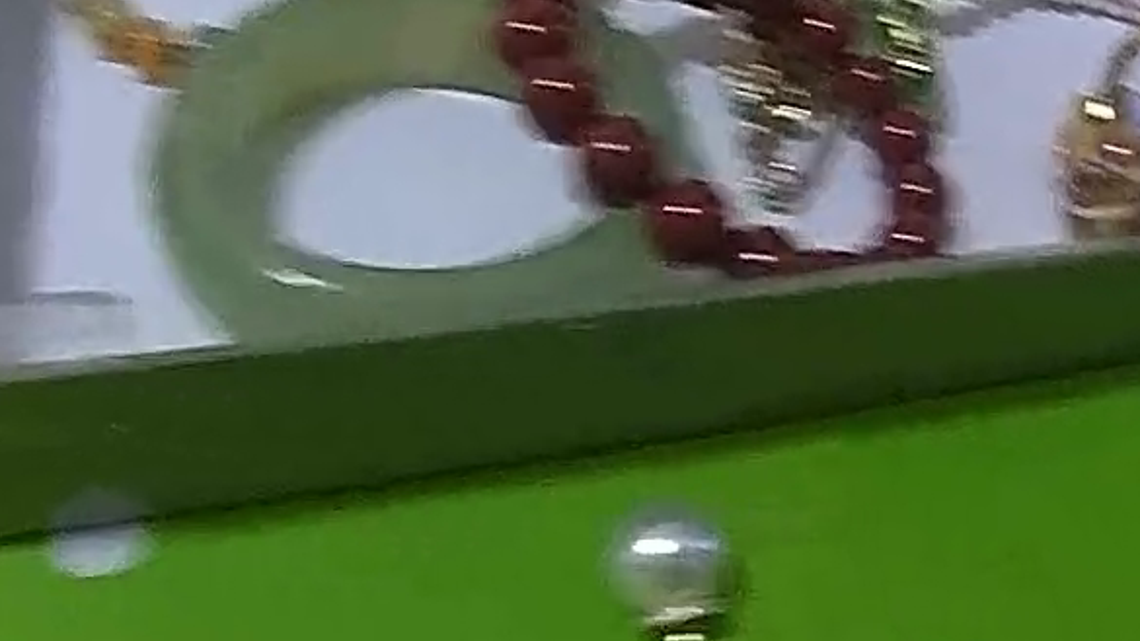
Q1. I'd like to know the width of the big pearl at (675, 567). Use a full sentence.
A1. Side to side, the width of the big pearl at (675, 567) is about 1.4 cm.

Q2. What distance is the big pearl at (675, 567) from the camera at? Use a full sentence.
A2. The camera sees the big pearl at (675, 567) at a depth of 13.8 cm.

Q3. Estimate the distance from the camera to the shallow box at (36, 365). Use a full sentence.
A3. Looking through the camera, the shallow box at (36, 365) is about 11.9 cm away.

